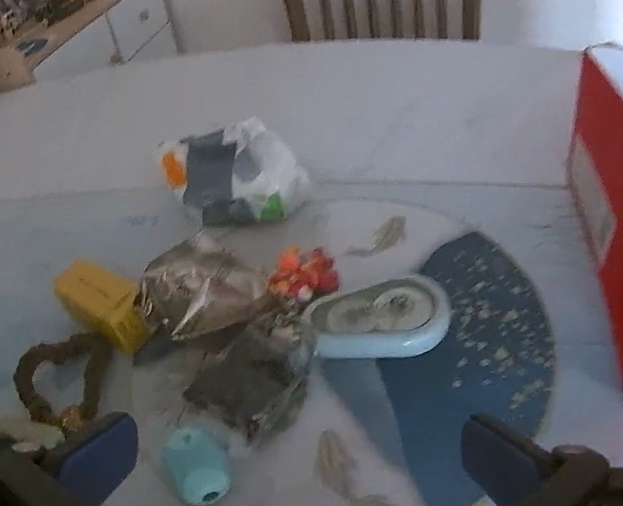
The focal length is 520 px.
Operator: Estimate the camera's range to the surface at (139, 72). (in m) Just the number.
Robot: 0.65
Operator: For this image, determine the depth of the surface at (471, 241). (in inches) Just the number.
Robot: 13
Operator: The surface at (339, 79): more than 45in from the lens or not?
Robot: No.
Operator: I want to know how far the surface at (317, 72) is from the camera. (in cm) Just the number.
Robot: 56
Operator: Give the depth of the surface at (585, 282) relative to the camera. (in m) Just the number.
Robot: 0.30
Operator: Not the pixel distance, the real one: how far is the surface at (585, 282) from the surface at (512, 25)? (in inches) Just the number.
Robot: 43
